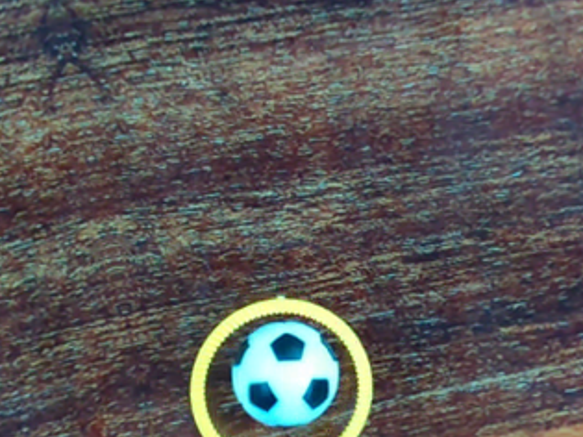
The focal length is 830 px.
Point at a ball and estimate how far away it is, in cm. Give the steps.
Position in the image: (285, 371)
Edges: (232, 373), (339, 373)
Size in pixels = 339 − 232 = 107 px
Physical size ≈ 3.4 cm
Distance from the camera = focal length × physical size ÷ size in pixels = 830 × 3.4 ÷ 107 = 26.4 cm
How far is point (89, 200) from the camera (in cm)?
28.5
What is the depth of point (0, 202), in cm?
28.3
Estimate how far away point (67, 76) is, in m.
0.283
